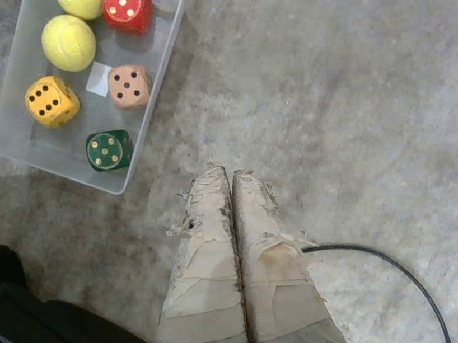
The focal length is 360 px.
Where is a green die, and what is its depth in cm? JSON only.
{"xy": [108, 150], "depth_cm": 46.5}
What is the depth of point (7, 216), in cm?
54.4
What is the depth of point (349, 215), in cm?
51.5
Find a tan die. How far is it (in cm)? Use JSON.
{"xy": [129, 86], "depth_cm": 45.7}
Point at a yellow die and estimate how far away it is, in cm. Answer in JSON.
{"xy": [51, 100], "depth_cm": 45.8}
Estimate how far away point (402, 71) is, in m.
0.48
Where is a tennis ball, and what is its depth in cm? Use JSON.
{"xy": [68, 41], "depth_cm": 44.1}
